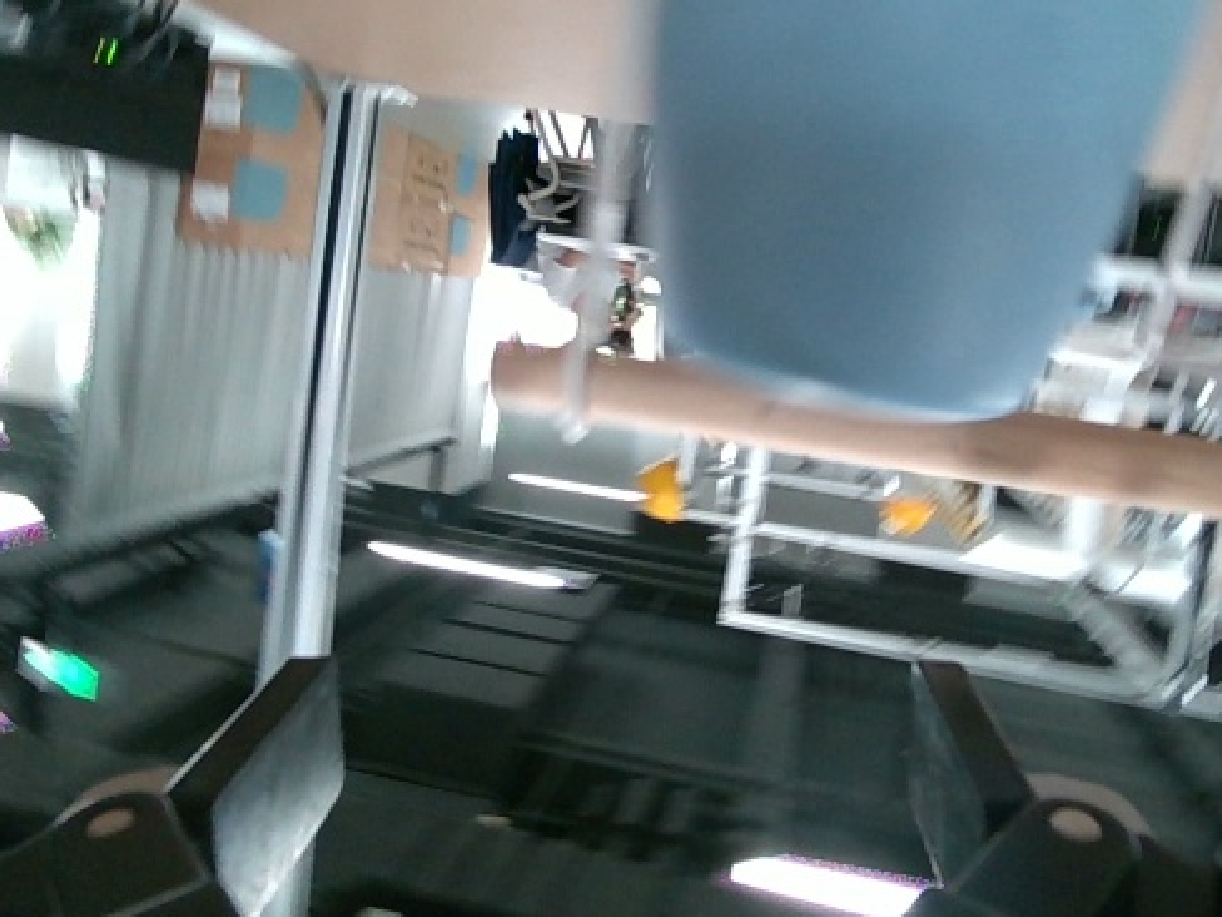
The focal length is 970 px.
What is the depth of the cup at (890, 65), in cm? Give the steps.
Actual size ≈ 6.4 cm
Edge pixels: (656, 53), (1172, 80)
Size in pixels = √((1172 - 656)² + (80 - 53)²) = 517 px
Distance = focal length · actual size / size in pixels = 970 · 6.4 / 517 = 12.0 cm
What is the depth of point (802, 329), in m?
0.127
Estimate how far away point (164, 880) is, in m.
0.092
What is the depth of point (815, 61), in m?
0.113
